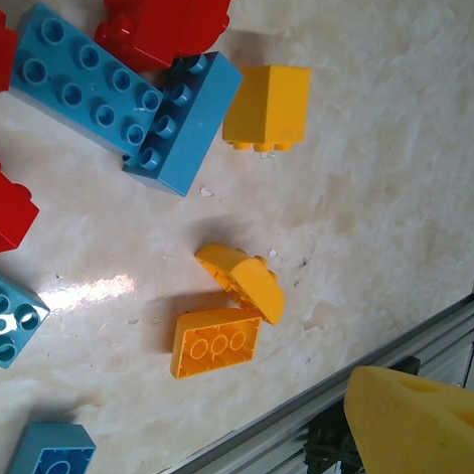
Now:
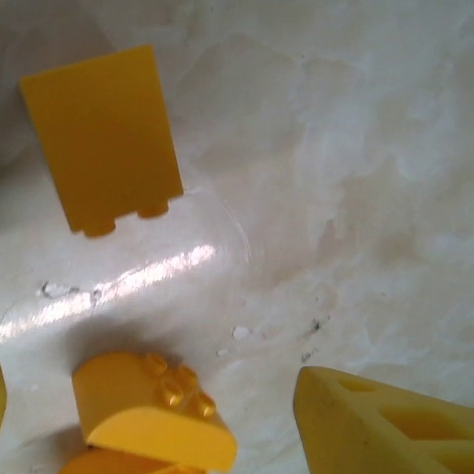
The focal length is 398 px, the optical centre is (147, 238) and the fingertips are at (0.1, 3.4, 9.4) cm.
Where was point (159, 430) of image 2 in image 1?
[259, 278]
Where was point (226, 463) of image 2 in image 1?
[278, 316]
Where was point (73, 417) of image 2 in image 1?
[185, 286]
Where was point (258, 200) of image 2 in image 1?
[296, 172]
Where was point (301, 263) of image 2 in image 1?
[306, 217]
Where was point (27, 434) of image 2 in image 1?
[160, 291]
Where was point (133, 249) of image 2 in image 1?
[242, 180]
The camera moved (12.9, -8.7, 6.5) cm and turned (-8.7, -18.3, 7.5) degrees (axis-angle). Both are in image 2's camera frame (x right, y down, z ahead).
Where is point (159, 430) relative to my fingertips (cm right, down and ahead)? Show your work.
Match in image 1: (259, 278)
Lens distortion: small
Corrected for the turn = (259, 278) rotated by (8.7, 18.3, -7.5) degrees = (416, 192)
Disparity in x = 416 - 159 = 257 px
Pixels from centre = 416 - 147 = 269 px
Depth = (focal length * move right - pixels from centre * move ahead) / disparity = (398 * 12.9 - 269 * 6.5) / 257 = (5134.2 - 1748.5) / 257 = 3385.7 / 257 = 13.2 cm
Right of the camera = (x - centre x) * depth / focal length = (159 - 147) * 13.2 / 398 = 0.4 cm
Down from the camera = (y - centre y) * depth / focal length = (430 - 238) * 13.2 / 398 = 6.4 cm
From the fingertips = (right, down, depth) - fingertips = (0.4, 6.4, 13.2) - (0.1, 3.4, 9.4) = (0.3, 3.0, 3.8) cm
Between the fingers? no
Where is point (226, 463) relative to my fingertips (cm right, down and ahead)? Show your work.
Match in image 1: (278, 316)
Lens distortion: small
Corrected for the turn = (278, 316) rotated by (8.7, 18.3, -7.5) degrees = (445, 233)
Disparity in y = 233 - 463 = -230 px
Pixels from centre = 233 - 238 = -5 px
Depth = (focal length * move down - pixels from centre * move ahead) / disparity = (398 * (-8.7) - (-5) * 6.5) / (-230) = (-3462.6 - (-32.5)) / (-230) = -3430.1 / (-230) = 14.9 cm
Right of the camera = (x - centre x) * depth / focal length = (226 - 147) * 14.9 / 398 = 3.0 cm
Down from the camera = (y - centre y) * depth / focal length = (463 - 238) * 14.9 / 398 = 8.4 cm
From the fingertips = (right, down, depth) - fingertips = (3.0, 8.4, 14.9) - (0.1, 3.4, 9.4) = (2.9, 5.0, 5.5) cm
Between the fingers? no
